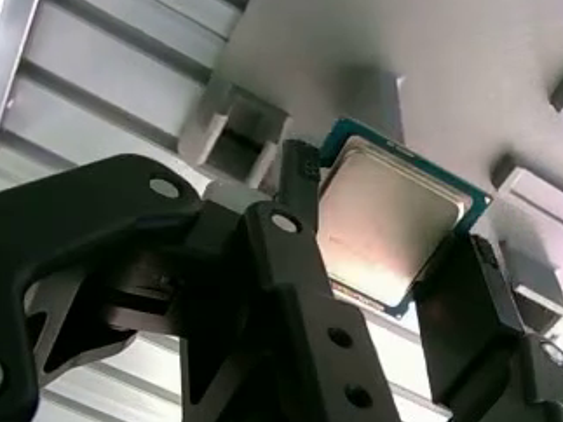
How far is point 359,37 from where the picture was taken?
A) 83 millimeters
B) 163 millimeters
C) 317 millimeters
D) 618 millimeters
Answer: C
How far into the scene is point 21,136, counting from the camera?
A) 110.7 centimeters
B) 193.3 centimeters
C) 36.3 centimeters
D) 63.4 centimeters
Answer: C
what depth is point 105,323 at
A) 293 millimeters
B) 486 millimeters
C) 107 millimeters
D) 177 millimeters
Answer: C
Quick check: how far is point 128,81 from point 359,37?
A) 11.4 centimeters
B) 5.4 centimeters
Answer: A
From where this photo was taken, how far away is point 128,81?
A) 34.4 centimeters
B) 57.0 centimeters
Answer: A
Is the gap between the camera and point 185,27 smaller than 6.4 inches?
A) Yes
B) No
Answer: B
